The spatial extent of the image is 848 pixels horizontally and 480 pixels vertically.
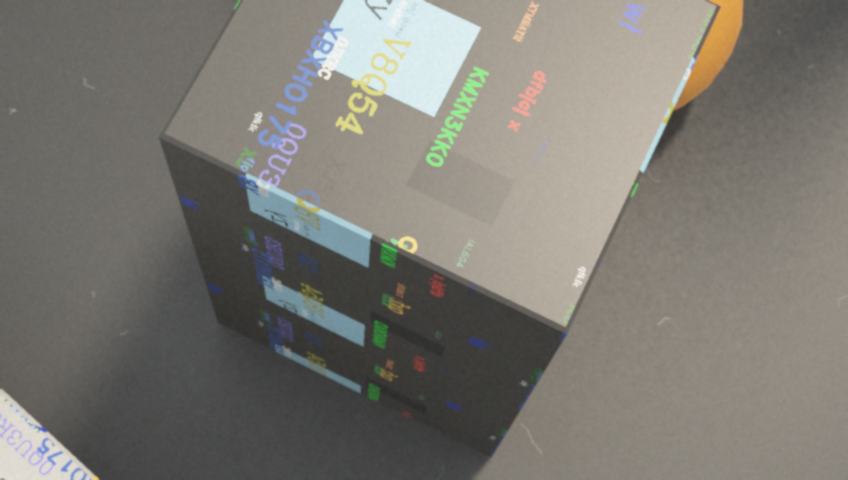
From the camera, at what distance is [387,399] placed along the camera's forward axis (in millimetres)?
359

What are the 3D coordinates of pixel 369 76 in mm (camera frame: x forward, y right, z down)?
(254, -9, -28)

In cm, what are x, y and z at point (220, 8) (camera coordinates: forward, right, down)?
(39.8, -5.5, -6.2)

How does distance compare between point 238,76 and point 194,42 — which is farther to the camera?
point 194,42

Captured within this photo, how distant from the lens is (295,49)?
25.5 cm

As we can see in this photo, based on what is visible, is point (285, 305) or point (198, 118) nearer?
point (198, 118)

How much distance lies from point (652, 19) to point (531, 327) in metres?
0.059

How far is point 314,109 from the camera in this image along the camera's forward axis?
252 mm

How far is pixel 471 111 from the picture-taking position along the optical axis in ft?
0.831

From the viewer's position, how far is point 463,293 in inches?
9.83

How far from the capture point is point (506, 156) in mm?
251

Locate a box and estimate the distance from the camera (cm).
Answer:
(423,183), 24.9 cm

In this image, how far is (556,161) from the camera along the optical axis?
0.251m

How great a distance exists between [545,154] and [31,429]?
4.58 inches

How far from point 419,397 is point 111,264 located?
91 mm

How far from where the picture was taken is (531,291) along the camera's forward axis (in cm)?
24.4

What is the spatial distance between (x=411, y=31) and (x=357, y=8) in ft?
0.034

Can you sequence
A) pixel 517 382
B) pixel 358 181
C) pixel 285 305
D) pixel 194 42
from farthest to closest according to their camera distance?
pixel 194 42
pixel 285 305
pixel 517 382
pixel 358 181
